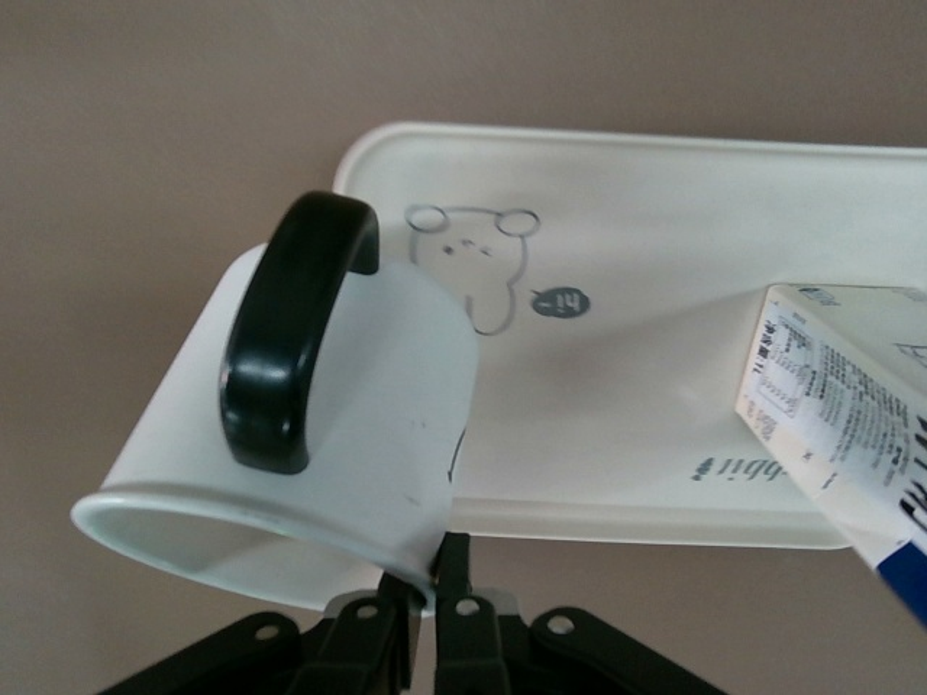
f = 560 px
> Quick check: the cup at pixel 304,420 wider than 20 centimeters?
No
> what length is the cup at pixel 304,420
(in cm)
11.6
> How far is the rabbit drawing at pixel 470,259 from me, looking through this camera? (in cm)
26.5
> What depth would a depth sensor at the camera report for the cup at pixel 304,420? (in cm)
10.5
